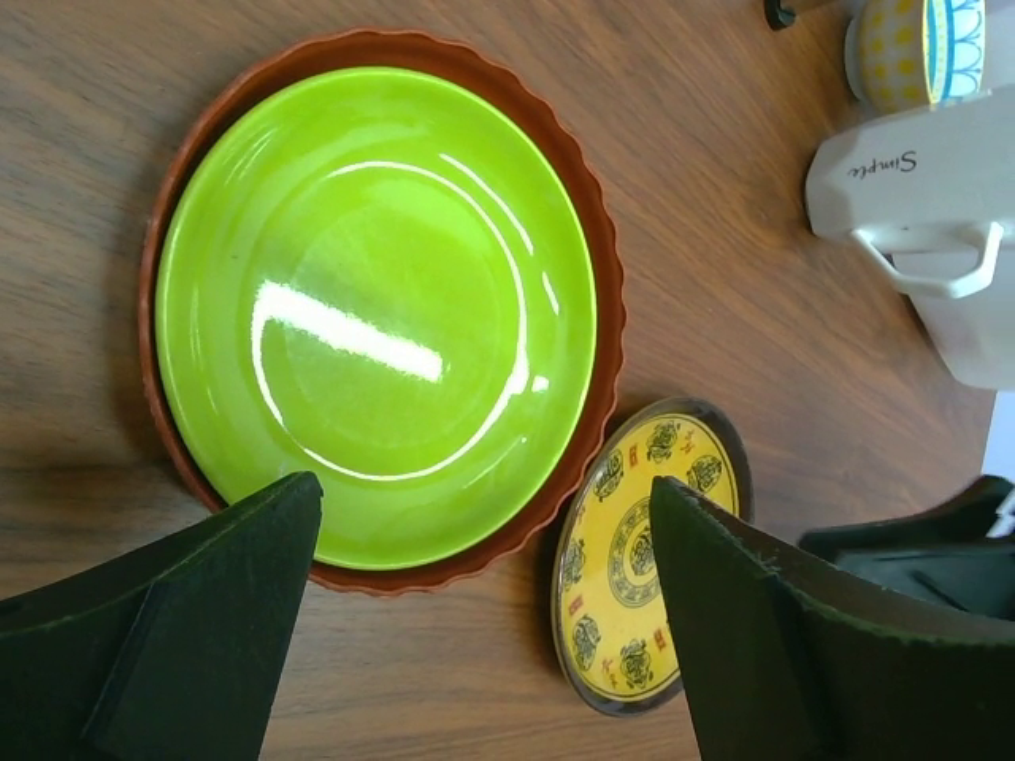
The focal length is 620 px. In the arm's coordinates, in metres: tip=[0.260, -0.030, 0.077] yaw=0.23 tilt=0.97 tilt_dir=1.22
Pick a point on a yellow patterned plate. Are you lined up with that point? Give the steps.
Yellow patterned plate: pixel (611, 633)
Spot straight below the gripper: (367, 450)
Gap right in the picture ≈ 0.125 m
Gap up in the picture ≈ -0.102 m
Picture right, in the arm's axes = (cos(yaw), sin(yaw)) = (cos(0.23), sin(0.23)) = (0.974, 0.228)
Picture up, in the arm's axes = (-sin(yaw), cos(yaw)) = (-0.228, 0.974)
Move = gap right × picture right + gap up × picture up = 0.125 × (0.974, 0.228) + (-0.102) × (-0.228, 0.974) = (0.145, -0.071) m
Target = tip + move = (0.260, -0.030) + (0.145, -0.071) = (0.405, -0.101) m
Length of the move = √(0.145² + (-0.071)²) = 0.161 m
Lined up (within 0.02 m)? 0.161 ≥ 0.02, so no
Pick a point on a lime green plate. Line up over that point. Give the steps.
Lime green plate: pixel (375, 297)
Spot straight below the gripper: (367, 450)
Gap right in the picture ≈ 0.003 m
Gap up in the picture ≈ 0.049 m
Picture right, in the arm's axes = (cos(yaw), sin(yaw)) = (cos(0.23), sin(0.23)) = (0.974, 0.228)
Picture up, in the arm's axes = (-sin(yaw), cos(yaw)) = (-0.228, 0.974)
Move = gap right × picture right + gap up × picture up = 0.003 × (0.974, 0.228) + 0.049 × (-0.228, 0.974) = (-0.008, 0.048) m
Target = tip + move = (0.260, -0.030) + (-0.008, 0.048) = (0.252, 0.018) m
Length of the move = √((-0.008)² + 0.048²) = 0.049 m
Lined up to begin with (within 0.02 m)? 0.049 ≥ 0.02, so no
